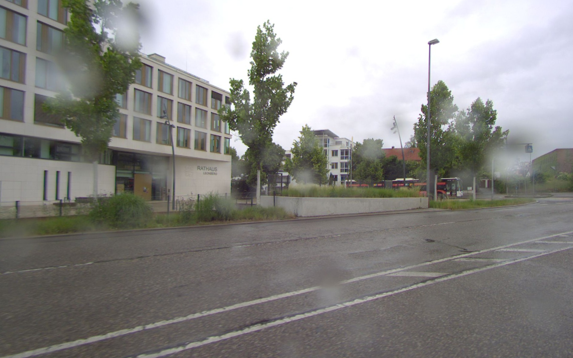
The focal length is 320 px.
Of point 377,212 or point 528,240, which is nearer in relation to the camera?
point 528,240

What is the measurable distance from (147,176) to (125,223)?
121 feet

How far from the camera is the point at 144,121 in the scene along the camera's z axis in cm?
4017

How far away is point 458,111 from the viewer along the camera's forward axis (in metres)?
26.2

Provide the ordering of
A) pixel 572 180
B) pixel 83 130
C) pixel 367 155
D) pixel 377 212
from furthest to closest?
pixel 572 180
pixel 367 155
pixel 377 212
pixel 83 130

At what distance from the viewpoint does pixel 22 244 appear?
7.48 metres

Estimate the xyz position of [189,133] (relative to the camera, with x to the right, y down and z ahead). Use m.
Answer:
(-13.83, -6.28, 46.01)

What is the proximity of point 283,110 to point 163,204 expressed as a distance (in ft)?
19.5

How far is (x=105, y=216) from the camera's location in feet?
31.6

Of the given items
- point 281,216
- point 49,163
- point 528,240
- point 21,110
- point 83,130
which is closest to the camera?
point 528,240

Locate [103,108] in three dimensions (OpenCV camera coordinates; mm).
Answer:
(-5562, -2067, 9845)

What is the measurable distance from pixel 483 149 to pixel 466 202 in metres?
5.70

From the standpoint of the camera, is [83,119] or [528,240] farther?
[83,119]

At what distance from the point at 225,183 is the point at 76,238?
4382cm

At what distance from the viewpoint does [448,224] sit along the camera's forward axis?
36.3 feet

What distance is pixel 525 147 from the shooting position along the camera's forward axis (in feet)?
124

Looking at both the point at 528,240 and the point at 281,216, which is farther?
the point at 281,216

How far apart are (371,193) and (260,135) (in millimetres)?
6573

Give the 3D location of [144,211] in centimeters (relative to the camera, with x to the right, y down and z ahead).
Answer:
(-453, 101, 1027)

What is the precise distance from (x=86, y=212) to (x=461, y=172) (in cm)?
6050

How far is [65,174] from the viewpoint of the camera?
108 feet

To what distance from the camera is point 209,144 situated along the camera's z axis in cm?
4976

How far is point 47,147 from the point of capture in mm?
31716
